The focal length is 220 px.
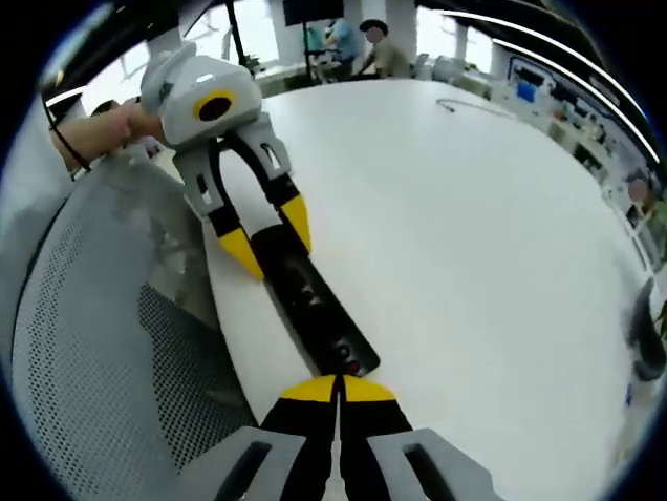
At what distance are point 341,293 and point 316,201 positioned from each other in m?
0.110

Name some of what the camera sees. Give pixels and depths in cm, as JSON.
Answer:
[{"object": "small red button", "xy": [356, 366], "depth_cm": 12.1}, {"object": "remote", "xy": [308, 297], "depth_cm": 14.6}]

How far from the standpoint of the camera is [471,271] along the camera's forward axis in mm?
166

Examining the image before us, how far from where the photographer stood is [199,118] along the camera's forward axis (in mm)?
113

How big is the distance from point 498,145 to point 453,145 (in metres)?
0.145

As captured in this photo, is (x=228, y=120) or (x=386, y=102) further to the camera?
(x=386, y=102)

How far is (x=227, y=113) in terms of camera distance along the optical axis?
0.127 m

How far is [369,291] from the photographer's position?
0.539 ft

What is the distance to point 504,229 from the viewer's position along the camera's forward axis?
0.631ft

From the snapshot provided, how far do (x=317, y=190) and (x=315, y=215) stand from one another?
4.2 centimetres

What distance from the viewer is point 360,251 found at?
187mm

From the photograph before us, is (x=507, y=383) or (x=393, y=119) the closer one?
(x=507, y=383)

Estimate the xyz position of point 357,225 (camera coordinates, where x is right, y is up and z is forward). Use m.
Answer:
(0.022, 0.024, 0.206)

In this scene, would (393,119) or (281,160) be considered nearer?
(281,160)

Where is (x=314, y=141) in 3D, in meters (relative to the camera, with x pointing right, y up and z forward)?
(-0.031, 0.176, 0.327)

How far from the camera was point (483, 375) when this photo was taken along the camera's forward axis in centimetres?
11.4

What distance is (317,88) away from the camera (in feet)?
2.093

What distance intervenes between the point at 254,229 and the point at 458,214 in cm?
21.3
